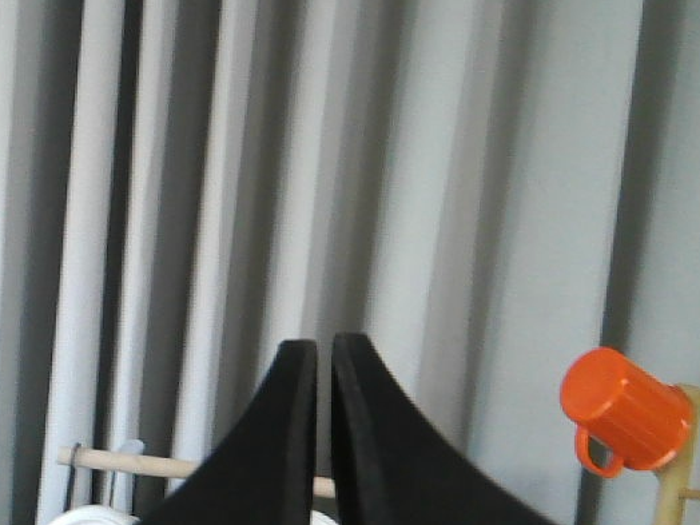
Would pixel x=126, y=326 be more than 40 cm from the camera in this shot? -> Yes.
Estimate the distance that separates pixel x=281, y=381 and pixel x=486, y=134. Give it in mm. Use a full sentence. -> distance from pixel x=281, y=381 to pixel x=486, y=134 is roughly 593 mm
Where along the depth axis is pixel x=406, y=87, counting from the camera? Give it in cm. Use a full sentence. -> The distance between the lens and pixel x=406, y=87 is 63.0 cm.
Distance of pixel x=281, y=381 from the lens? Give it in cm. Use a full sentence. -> The camera sees pixel x=281, y=381 at a depth of 9.7 cm.
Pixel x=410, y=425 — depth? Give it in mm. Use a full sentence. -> In this image, the depth of pixel x=410, y=425 is roughly 83 mm.
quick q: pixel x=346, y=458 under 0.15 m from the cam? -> Yes.
